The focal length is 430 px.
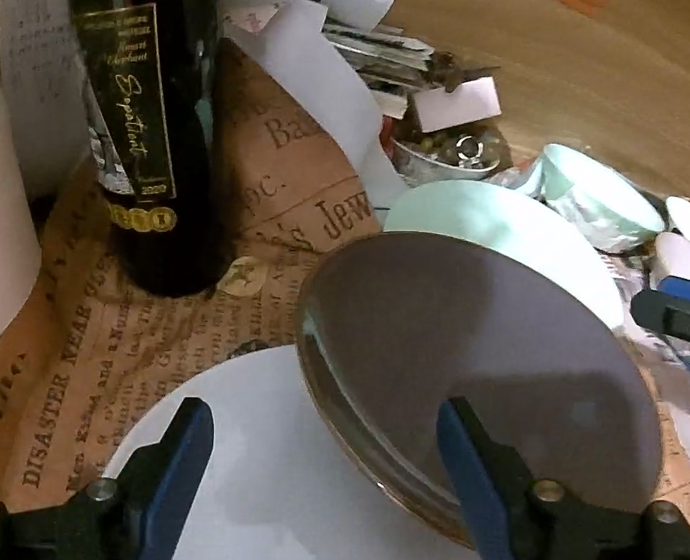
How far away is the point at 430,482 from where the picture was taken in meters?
0.122

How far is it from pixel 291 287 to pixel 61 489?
166 millimetres

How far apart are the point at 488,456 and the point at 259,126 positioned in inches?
8.49

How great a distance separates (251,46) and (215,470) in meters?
0.204

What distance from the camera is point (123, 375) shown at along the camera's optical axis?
0.646 ft

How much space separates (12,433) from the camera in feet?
0.490

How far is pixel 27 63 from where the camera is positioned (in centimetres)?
17.4

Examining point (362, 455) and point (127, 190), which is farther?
point (127, 190)

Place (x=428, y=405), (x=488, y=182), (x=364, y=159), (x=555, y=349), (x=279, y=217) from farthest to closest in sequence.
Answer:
1. (x=488, y=182)
2. (x=364, y=159)
3. (x=279, y=217)
4. (x=555, y=349)
5. (x=428, y=405)

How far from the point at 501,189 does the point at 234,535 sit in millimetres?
322

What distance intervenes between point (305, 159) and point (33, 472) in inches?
8.92

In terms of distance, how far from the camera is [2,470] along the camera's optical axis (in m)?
0.135

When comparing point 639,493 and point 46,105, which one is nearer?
point 639,493

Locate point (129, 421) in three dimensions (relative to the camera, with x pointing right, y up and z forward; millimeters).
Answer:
(-99, -65, 173)

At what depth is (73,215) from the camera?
22.0cm

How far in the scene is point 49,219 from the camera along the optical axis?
0.684 ft

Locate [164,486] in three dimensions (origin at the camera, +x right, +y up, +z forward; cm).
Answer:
(-3.6, -4.2, 7.4)

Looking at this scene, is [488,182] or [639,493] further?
[488,182]

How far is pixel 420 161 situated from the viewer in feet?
1.096

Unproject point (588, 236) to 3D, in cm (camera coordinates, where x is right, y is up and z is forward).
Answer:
(22.6, 4.1, 35.2)

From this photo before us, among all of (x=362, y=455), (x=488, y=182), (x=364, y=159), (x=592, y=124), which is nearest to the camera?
(x=362, y=455)

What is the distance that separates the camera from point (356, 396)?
14.1cm

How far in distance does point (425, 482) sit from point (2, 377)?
7.53 inches
